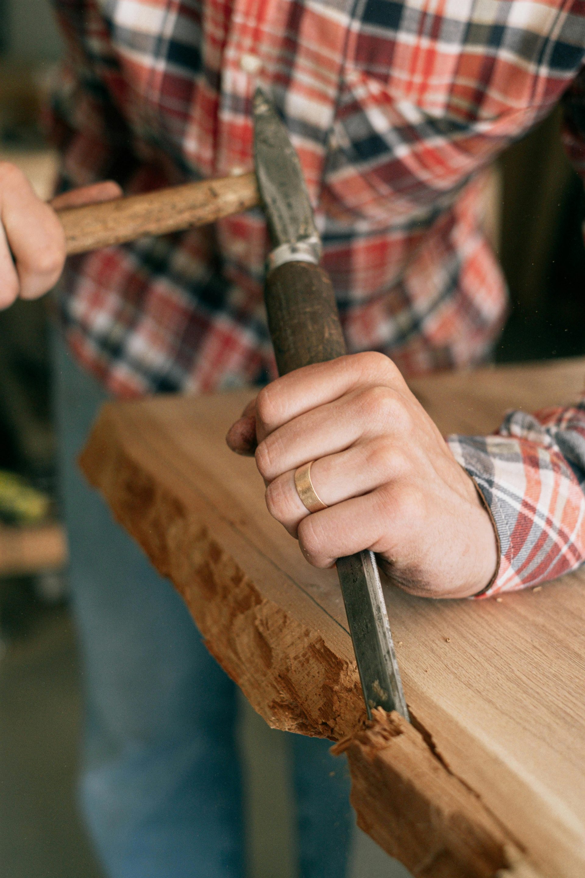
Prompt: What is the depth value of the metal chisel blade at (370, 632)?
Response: 48.6 centimeters

